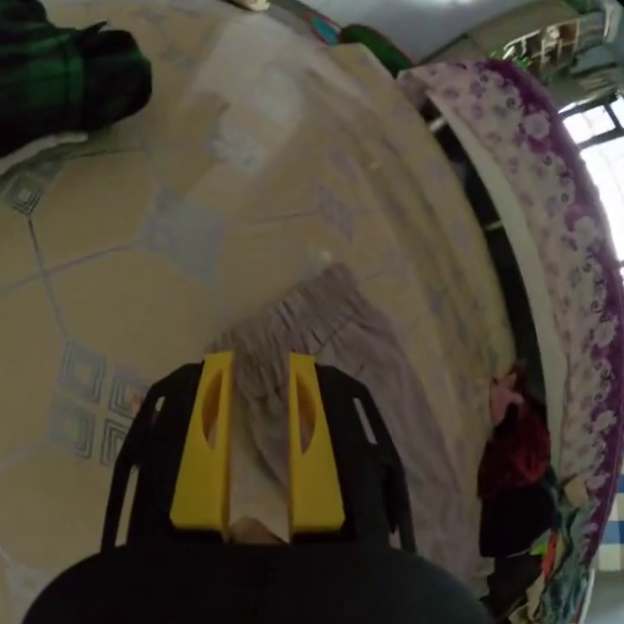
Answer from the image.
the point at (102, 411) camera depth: 12.9 cm.
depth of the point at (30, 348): 10.8 cm.
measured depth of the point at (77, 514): 9.6 cm.
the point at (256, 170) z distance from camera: 28.3 cm.
